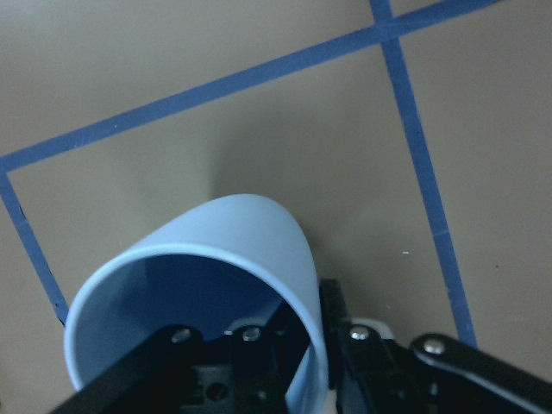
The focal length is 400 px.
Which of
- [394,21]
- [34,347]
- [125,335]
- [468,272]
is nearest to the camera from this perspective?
[125,335]

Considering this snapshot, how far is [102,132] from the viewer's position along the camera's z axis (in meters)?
0.230

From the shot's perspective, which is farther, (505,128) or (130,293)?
(505,128)

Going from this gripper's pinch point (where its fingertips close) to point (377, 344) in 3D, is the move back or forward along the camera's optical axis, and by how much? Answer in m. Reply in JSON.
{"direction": "back", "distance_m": 0.048}

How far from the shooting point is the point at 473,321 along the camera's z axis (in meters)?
0.244

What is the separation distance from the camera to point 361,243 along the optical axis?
0.777 ft

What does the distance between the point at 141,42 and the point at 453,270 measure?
218 mm

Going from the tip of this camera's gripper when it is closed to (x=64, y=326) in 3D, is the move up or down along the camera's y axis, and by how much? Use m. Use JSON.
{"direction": "down", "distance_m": 0.040}

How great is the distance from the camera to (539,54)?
0.208 m

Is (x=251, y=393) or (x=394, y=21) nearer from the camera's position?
(x=251, y=393)

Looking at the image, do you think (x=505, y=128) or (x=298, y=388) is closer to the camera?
(x=298, y=388)

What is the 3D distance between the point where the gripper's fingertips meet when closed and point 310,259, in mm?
46

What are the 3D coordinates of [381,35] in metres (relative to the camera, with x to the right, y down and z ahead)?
(0.051, -0.089, 0.211)

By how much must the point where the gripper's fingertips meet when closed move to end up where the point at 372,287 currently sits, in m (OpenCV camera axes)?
(0.042, 0.011, 0.084)

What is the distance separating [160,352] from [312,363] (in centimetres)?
5.1

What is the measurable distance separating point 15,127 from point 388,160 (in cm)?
21.5

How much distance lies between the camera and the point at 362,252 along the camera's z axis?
238mm

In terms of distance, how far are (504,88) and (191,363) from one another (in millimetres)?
205

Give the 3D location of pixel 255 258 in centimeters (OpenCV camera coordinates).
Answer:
(-0.9, 1.6, 12.6)

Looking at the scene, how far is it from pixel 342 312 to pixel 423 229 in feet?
0.382

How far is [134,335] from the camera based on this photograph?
0.556ft

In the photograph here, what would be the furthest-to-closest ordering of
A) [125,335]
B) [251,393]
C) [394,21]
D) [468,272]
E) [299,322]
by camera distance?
[468,272] → [394,21] → [125,335] → [299,322] → [251,393]

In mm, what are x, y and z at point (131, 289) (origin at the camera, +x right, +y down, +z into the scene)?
(-62, 34, 165)

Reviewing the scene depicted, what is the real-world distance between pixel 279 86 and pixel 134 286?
126 millimetres

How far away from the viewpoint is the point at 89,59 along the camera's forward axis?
22.1cm

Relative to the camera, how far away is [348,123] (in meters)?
0.222

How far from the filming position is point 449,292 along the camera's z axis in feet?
0.791
